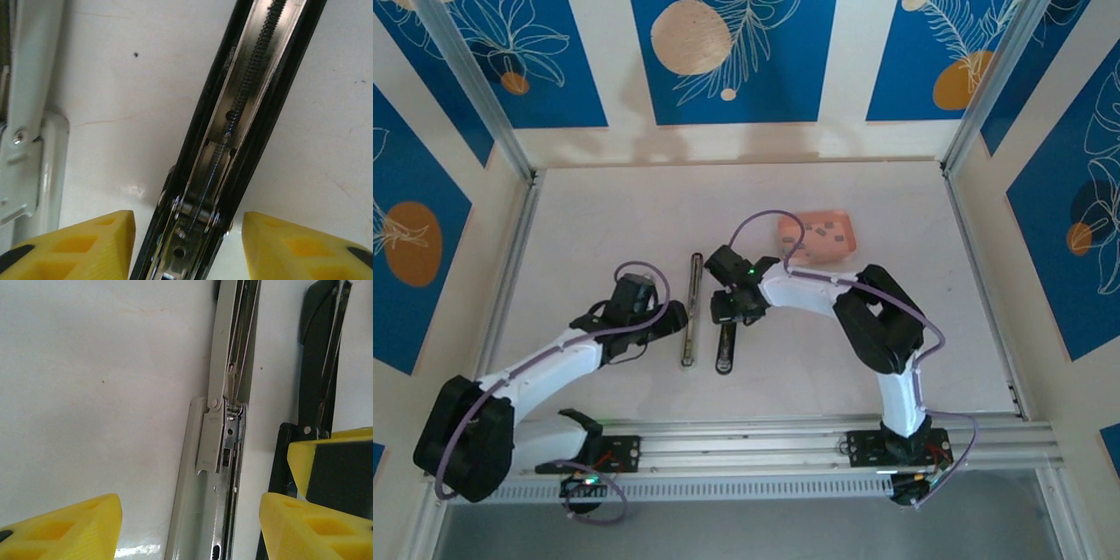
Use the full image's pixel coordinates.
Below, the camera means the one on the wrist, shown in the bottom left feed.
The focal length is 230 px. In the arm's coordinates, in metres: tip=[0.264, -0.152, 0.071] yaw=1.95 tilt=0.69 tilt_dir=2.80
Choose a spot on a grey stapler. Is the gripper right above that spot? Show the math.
Grey stapler: pixel (224, 425)
Spot straight below the gripper: (148, 480)
Gap right in the image ≈ 0.036 m
Gap up in the image ≈ 0.033 m
Image right, in the arm's axes = (cos(yaw), sin(yaw)) = (cos(1.95), sin(1.95)) = (-0.370, 0.929)
Image up, in the arm's axes = (-sin(yaw), cos(yaw)) = (-0.929, -0.370)
Move = gap right × image right + gap up × image up = 0.036 × (-0.370, 0.929) + 0.033 × (-0.929, -0.370) = (-0.044, 0.021) m
Target = tip + move = (0.264, -0.152) + (-0.044, 0.021) = (0.220, -0.131) m
Distance to move = √((-0.044)² + 0.021²) = 0.049 m
Lined up (within 0.02 m)? 0.049 ≥ 0.02, so no
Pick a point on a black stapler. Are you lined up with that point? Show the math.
Black stapler: pixel (321, 362)
Spot straight below the gripper: (148, 480)
Gap right in the image ≈ 0.138 m
Gap up in the image ≈ 0.085 m
Image right, in the arm's axes = (cos(yaw), sin(yaw)) = (cos(1.95), sin(1.95)) = (-0.370, 0.929)
Image up, in the arm's axes = (-sin(yaw), cos(yaw)) = (-0.929, -0.370)
Move = gap right × image right + gap up × image up = 0.138 × (-0.370, 0.929) + 0.085 × (-0.929, -0.370) = (-0.130, 0.097) m
Target = tip + move = (0.264, -0.152) + (-0.130, 0.097) = (0.134, -0.055) m
Distance to move = √((-0.130)² + 0.097²) = 0.162 m
Lined up (within 0.02 m)? 0.162 ≥ 0.02, so no
